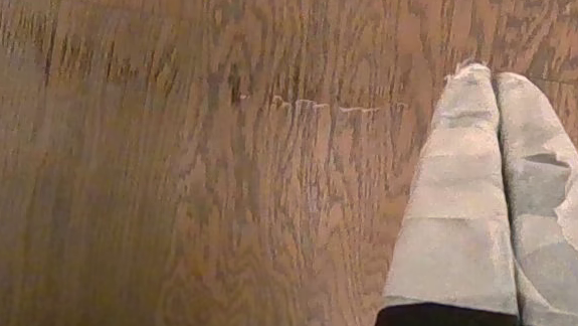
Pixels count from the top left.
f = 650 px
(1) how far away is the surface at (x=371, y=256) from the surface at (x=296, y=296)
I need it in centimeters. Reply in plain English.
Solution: The actual distance between the surface at (x=296, y=296) and the surface at (x=371, y=256) is close to 7.6 cm.
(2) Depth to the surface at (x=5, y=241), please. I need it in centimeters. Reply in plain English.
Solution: Relative to the camera, the surface at (x=5, y=241) sits at a depth of 64.3 cm.
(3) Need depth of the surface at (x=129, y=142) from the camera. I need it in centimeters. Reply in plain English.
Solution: The surface at (x=129, y=142) sits 61.4 cm from the camera.
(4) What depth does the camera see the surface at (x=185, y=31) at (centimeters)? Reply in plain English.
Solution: Relative to the camera, the surface at (x=185, y=31) sits at a depth of 59.6 cm.
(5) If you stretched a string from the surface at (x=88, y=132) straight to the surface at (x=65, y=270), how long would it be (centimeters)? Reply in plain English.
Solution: Measured point to point, the surface at (x=88, y=132) and the surface at (x=65, y=270) are 12.4 cm apart.
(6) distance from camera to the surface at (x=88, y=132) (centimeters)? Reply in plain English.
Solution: The estimated depth of the surface at (x=88, y=132) from the camera is 62.0 cm.
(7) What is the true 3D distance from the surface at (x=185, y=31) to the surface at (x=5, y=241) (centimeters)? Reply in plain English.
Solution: The surface at (x=185, y=31) and the surface at (x=5, y=241) are 24.5 cm apart.
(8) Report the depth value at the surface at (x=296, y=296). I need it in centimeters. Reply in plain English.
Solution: Relative to the camera, the surface at (x=296, y=296) sits at a depth of 59.8 cm.
